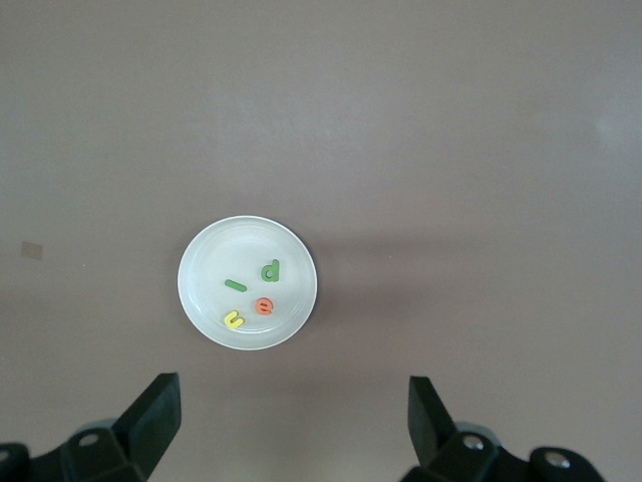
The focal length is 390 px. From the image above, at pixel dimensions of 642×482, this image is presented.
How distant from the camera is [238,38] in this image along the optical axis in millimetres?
523

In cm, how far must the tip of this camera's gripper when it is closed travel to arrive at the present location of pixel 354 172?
42.6

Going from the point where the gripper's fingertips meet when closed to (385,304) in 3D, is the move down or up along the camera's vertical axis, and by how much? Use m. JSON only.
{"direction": "down", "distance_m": 0.034}

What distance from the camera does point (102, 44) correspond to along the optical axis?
1.710 feet

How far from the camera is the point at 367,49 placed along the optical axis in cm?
52.8

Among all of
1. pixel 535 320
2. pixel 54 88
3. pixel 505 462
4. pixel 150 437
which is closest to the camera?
pixel 505 462

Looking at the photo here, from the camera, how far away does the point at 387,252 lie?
57.5 cm

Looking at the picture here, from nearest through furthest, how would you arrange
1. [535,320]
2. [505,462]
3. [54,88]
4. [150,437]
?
[505,462] < [150,437] < [54,88] < [535,320]

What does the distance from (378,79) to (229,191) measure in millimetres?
261

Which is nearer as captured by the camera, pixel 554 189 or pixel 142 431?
pixel 142 431

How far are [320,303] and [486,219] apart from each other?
0.28 meters

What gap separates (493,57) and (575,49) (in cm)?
11.5

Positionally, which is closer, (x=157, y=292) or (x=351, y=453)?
(x=157, y=292)

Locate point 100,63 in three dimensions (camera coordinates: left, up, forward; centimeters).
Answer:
(30.4, 24.4, 52.5)

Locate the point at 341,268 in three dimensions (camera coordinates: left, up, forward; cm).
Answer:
(-2.7, -3.9, 57.8)

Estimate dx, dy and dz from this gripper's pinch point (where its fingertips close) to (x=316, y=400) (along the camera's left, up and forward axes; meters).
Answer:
(0.000, -0.189, 0.449)

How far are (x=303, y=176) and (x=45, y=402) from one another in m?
0.54

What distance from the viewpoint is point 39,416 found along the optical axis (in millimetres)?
609

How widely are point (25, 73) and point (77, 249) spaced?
24.8 cm

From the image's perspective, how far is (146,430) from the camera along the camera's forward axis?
4.77 inches

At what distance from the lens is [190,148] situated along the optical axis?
54.6 centimetres

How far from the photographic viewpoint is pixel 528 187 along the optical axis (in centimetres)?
56.3

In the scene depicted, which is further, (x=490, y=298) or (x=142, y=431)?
(x=490, y=298)

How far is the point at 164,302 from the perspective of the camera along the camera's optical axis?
0.58 metres

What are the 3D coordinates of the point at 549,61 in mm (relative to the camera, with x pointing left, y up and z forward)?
(-314, 251, 534)

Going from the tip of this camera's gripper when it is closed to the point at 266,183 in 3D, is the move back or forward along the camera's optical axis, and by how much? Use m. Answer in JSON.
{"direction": "forward", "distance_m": 0.392}

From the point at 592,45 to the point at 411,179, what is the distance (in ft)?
1.00
